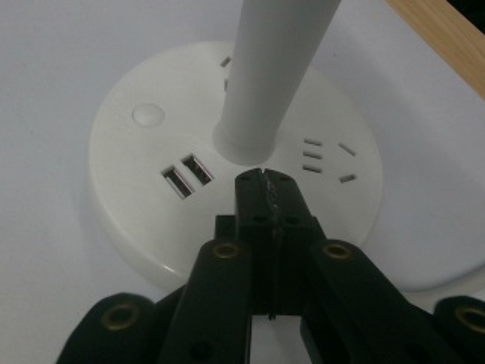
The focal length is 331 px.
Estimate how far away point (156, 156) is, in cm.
11.9
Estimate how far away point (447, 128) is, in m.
0.193
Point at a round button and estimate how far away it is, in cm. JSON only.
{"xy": [147, 116], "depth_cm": 12.7}
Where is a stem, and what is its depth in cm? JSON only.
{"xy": [272, 75], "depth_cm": 7.7}
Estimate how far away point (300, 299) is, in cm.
7.7
